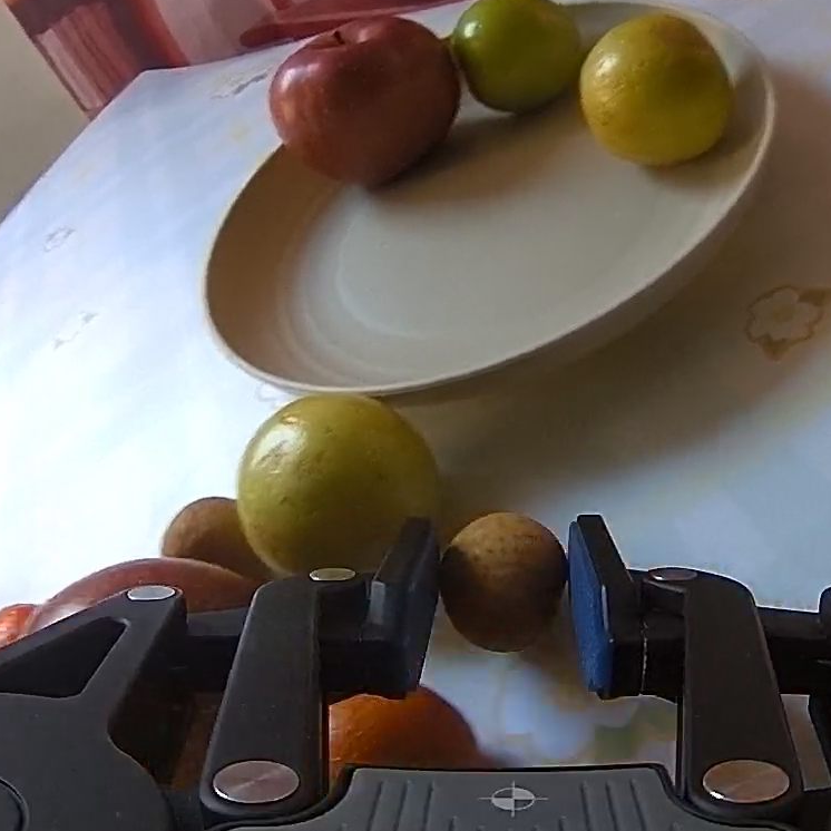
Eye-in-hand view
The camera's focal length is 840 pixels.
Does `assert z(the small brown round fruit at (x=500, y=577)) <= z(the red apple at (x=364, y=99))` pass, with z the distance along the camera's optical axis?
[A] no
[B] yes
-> B
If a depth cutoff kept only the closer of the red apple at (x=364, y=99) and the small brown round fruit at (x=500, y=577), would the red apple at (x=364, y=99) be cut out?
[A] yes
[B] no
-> A
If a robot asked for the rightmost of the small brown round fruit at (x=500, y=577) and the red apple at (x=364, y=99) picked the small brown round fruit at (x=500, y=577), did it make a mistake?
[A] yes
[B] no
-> B
